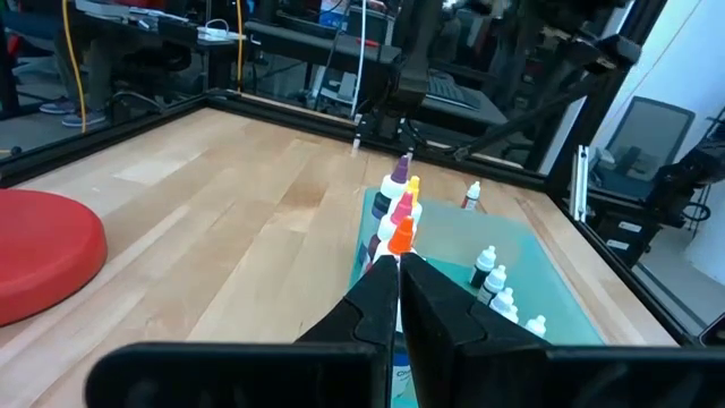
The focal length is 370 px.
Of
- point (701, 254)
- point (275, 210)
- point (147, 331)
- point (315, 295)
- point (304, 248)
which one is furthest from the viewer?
point (701, 254)

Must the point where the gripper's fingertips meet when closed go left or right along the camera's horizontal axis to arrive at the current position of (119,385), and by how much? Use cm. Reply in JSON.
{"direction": "left", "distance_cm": 3.4}

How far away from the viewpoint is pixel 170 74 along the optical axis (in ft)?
6.312

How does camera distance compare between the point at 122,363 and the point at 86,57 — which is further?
the point at 86,57

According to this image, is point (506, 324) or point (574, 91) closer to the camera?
point (506, 324)

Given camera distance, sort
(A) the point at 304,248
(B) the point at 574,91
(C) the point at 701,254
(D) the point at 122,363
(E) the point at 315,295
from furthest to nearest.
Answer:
(C) the point at 701,254 → (B) the point at 574,91 → (A) the point at 304,248 → (E) the point at 315,295 → (D) the point at 122,363

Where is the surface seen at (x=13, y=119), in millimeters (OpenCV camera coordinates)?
(-2354, -590, 2424)

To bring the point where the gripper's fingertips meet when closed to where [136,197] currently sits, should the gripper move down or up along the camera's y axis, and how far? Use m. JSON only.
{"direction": "up", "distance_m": 0.030}

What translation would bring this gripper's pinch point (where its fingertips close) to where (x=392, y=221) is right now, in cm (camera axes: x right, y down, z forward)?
(0.8, -1.0, 14.2)

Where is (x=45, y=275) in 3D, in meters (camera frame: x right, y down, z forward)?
(-0.218, 0.046, 0.247)

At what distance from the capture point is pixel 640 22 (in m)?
0.606

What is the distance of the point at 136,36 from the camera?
170.7 centimetres

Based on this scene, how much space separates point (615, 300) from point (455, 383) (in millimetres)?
498

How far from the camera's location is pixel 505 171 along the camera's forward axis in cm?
77.9

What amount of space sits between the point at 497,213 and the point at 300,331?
43.2 cm

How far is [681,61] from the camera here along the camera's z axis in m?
2.021

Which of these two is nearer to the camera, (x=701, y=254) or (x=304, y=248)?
(x=304, y=248)

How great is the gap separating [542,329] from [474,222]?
138 millimetres

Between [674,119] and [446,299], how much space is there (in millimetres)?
2557

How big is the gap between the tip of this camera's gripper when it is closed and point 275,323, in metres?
0.215

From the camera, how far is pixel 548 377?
3.6cm

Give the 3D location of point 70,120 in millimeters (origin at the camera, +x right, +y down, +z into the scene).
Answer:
(-2129, -630, 2617)

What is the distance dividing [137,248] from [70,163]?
0.664ft

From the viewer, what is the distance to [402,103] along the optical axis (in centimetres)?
68.1

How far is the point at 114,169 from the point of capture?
44.5cm

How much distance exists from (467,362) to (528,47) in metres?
0.381

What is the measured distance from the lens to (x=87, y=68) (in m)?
1.814
